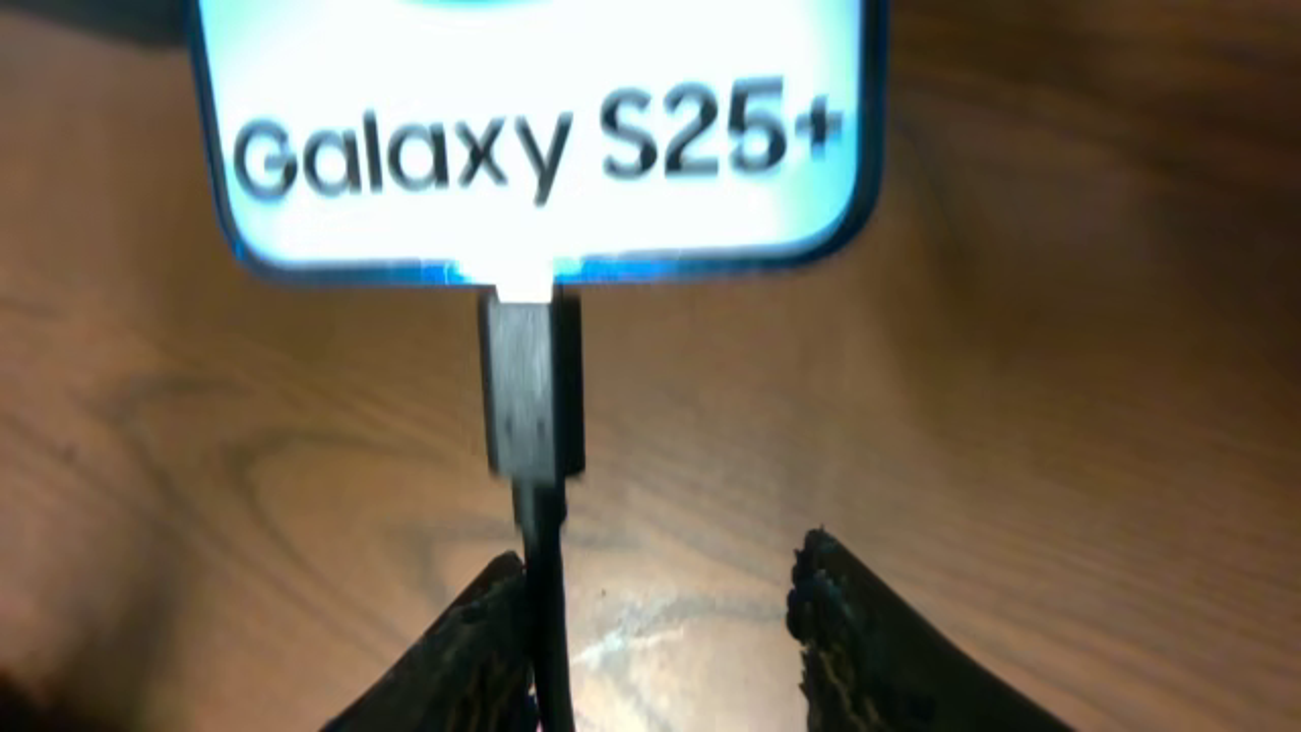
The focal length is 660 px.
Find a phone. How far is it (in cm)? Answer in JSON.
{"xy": [509, 141], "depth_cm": 6.7}
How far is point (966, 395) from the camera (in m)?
0.23
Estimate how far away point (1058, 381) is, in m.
0.23
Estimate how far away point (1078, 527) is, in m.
0.22
